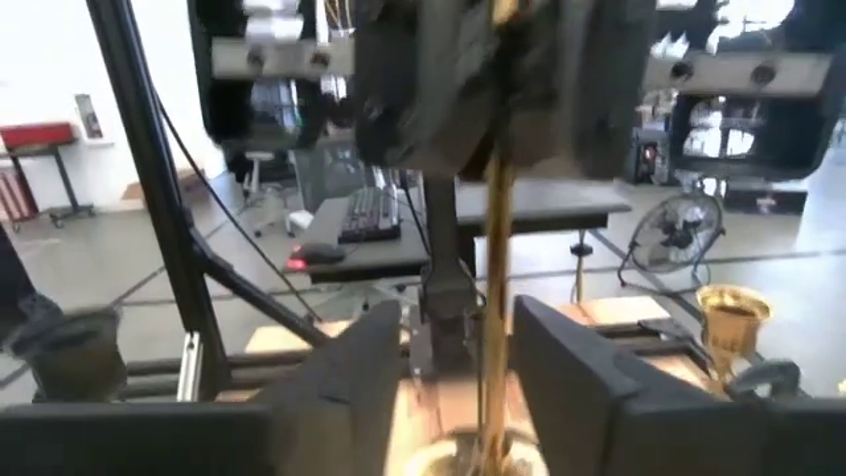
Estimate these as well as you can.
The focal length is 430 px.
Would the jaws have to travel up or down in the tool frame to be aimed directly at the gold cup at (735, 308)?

down

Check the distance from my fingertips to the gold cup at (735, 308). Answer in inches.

7.3 in

